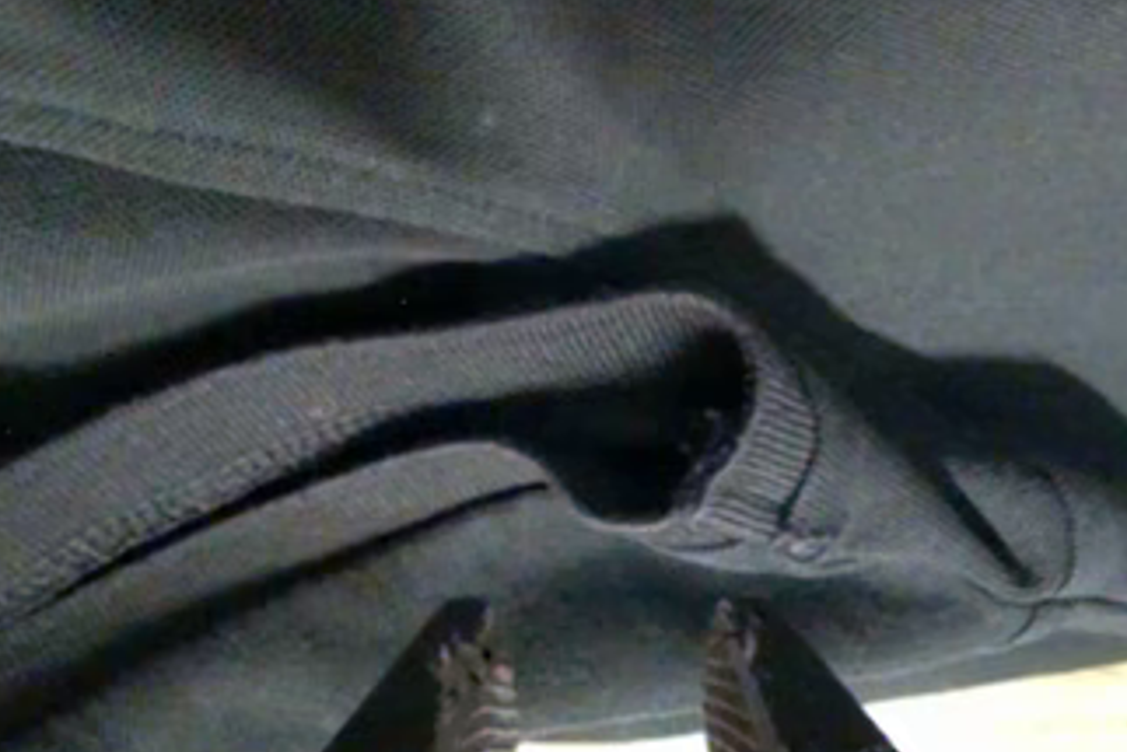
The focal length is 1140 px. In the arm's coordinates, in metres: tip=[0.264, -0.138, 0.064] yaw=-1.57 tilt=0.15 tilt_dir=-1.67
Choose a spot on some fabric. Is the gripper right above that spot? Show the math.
Fabric: pixel (614, 124)
Where the gripper would land: (547, 352)
Gap right in the image ≈ 0.008 m
Gap up in the image ≈ 0.030 m
Image right, in the arm's axes = (cos(yaw), sin(yaw)) = (cos(-1.57), sin(-1.57)) = (0.001, -1.000)
Image up, in the arm's axes = (-sin(yaw), cos(yaw)) = (1.000, 0.001)
Move = gap right × image right + gap up × image up = 0.008 × (0.001, -1.000) + 0.030 × (1.000, 0.001) = (0.030, -0.008) m
Goal = tip + move = (0.264, -0.138) + (0.030, -0.008) = (0.294, -0.146) m
Length of the move = √(0.030² + (-0.008)²) = 0.031 m
Lined up (within 0.02 m)? 0.031 ≥ 0.02, so no
